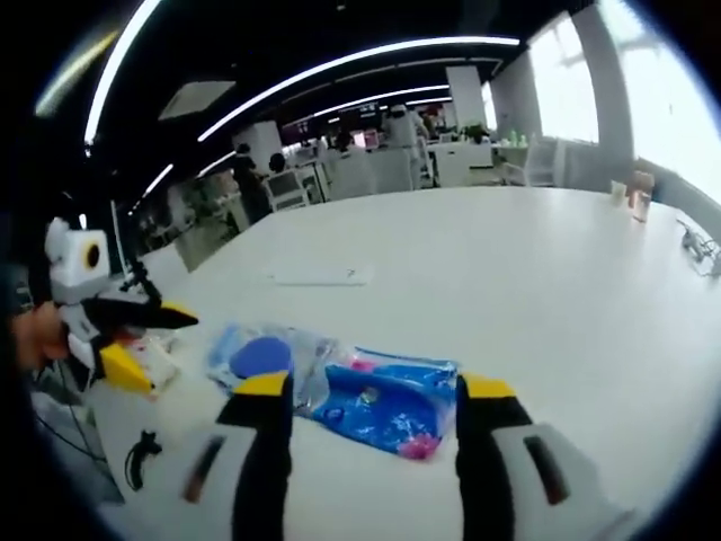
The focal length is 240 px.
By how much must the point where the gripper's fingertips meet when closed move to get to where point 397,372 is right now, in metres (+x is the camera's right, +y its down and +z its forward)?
(0.017, 0.049, 0.106)

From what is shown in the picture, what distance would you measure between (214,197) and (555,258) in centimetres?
617.8

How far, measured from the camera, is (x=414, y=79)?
3.933 metres

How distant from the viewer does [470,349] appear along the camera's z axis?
0.249 metres

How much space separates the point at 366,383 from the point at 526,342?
193 millimetres

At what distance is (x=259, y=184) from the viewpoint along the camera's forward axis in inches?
123.88

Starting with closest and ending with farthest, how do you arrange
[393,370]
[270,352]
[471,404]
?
[471,404]
[393,370]
[270,352]

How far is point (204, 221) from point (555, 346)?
631.5cm

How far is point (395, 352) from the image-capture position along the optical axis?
27.3 centimetres

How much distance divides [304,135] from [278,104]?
257.0 centimetres

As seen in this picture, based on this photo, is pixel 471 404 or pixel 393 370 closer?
pixel 471 404

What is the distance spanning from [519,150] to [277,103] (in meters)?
5.112

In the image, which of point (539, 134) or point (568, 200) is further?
point (539, 134)

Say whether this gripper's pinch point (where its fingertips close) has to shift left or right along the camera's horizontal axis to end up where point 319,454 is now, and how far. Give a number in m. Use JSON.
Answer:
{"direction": "left", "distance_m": 0.061}

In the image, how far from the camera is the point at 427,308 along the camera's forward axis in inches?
12.79

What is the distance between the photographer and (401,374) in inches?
8.99

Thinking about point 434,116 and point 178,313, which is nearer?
point 178,313

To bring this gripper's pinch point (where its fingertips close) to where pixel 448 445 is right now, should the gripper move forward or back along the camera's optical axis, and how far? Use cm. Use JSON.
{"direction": "forward", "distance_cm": 3.5}

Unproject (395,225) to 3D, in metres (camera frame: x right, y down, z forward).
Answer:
(0.066, -0.124, 0.604)

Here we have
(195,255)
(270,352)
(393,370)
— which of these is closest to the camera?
(393,370)

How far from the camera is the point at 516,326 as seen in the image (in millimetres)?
255

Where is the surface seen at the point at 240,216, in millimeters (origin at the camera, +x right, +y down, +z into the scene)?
(-2489, -1090, 3958)

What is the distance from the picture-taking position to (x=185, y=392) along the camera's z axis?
25.5 cm

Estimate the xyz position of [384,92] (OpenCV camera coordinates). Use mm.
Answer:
(320, -4064, 4177)

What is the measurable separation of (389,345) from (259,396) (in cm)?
22.4

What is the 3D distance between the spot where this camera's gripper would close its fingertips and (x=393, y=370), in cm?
12.2

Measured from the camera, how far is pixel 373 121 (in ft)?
8.932
